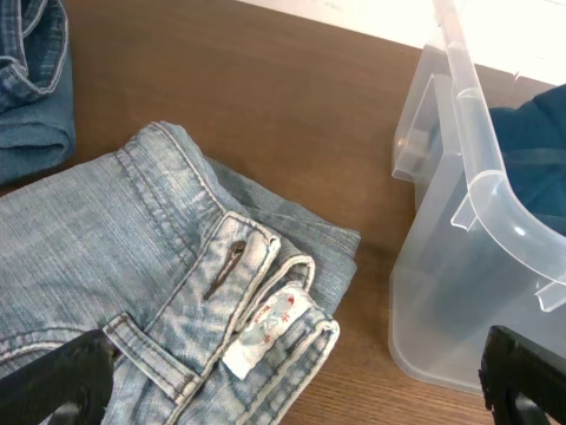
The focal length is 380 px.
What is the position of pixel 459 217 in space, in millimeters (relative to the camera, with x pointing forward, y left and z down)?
(140, -66, 2)

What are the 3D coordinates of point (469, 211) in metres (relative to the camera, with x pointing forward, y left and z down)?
(0.135, -0.067, 0.000)

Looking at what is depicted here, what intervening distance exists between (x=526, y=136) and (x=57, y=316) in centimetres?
30.2

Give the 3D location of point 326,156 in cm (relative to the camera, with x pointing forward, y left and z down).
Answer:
(33.5, -3.8, -4.9)

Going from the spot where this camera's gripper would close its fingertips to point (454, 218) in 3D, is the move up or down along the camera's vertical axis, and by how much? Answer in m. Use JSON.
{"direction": "up", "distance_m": 0.031}

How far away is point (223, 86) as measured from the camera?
384 mm

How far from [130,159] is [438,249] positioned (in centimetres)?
17.2

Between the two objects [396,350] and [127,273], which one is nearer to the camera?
[127,273]

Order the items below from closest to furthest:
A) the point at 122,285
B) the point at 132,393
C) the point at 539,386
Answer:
1. the point at 539,386
2. the point at 132,393
3. the point at 122,285

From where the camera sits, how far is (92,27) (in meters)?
0.424

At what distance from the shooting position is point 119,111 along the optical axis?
1.093 feet

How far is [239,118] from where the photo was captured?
35.3 centimetres

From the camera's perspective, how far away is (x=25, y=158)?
0.252 meters

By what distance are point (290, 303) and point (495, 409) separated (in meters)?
0.093

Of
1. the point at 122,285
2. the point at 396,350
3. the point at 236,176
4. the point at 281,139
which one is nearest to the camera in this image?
the point at 122,285

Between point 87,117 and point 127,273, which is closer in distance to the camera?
point 127,273

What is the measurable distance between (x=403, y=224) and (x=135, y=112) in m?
0.244

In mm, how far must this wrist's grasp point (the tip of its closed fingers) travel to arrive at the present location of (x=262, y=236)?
81

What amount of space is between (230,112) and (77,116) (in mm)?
127

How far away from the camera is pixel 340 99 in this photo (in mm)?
404

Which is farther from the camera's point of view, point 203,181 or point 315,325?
point 203,181

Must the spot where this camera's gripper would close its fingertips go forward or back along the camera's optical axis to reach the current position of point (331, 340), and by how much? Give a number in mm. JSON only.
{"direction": "forward", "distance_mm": 69}

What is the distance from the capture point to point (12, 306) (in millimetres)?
176

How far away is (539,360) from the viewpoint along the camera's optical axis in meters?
0.072

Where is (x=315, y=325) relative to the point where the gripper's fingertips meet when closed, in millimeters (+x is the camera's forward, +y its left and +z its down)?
(65, -10, 13)

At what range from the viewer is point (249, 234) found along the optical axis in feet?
0.581

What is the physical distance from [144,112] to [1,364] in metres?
0.230
